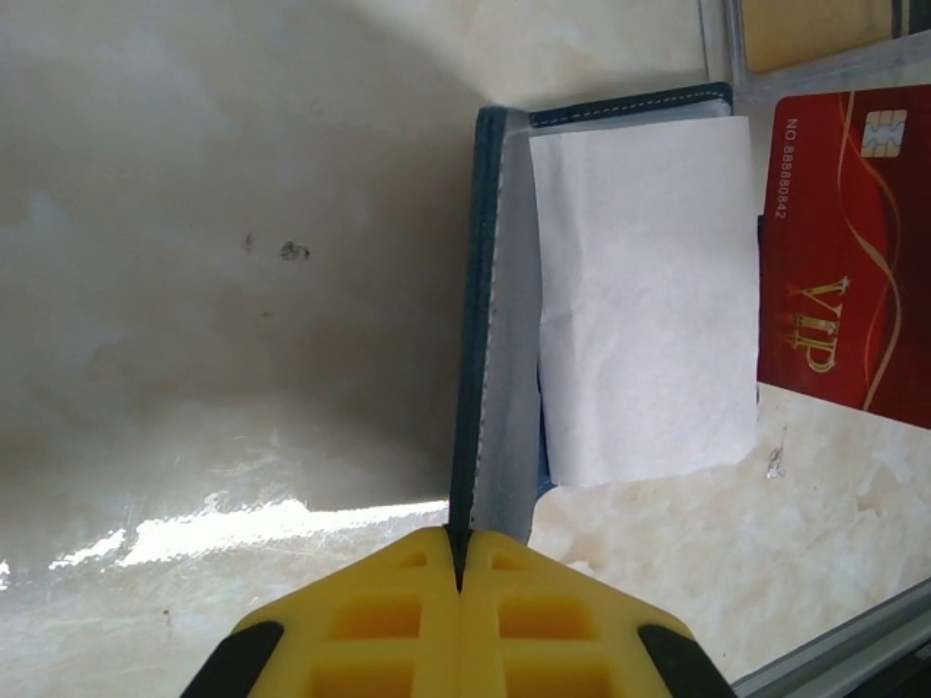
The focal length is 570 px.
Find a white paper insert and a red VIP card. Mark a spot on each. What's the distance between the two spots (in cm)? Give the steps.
White paper insert: pixel (648, 291), depth ≈ 14.6 cm
Red VIP card: pixel (844, 246), depth ≈ 15.0 cm
Gap in the image plane ≈ 5.5 cm
Depth gap = 15.0 - 14.6 = 0.4 cm
Total distance = √(gap in the image plane² + depth gap²) = √(5.5² + 0.4²) = 5.5 cm
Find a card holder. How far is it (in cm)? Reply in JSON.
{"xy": [488, 320], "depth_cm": 9.3}
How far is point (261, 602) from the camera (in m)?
0.13
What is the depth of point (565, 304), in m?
0.14
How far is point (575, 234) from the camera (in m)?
0.14
